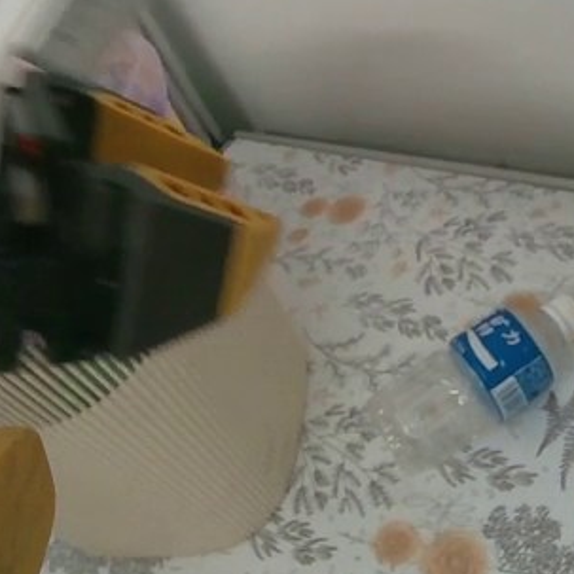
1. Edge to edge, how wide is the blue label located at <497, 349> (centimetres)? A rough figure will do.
5
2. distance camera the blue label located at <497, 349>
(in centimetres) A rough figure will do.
49
